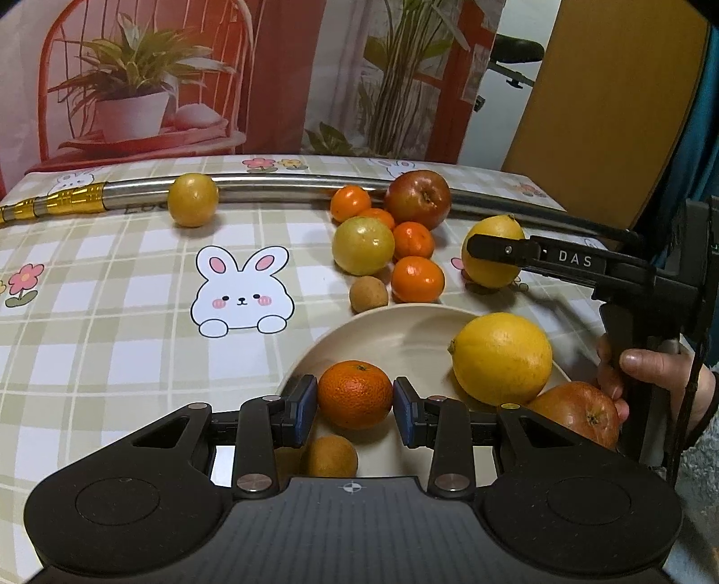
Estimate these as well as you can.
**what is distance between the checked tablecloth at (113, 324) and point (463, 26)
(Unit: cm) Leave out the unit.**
78.1

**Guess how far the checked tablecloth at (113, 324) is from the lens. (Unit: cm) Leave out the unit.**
17.9

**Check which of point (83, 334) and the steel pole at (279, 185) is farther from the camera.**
steel pole at (279, 185)

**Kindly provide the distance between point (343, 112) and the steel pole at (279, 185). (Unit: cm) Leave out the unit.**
39.7

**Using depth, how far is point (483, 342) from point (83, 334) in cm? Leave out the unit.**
24.7

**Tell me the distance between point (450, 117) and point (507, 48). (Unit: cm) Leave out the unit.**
36.1

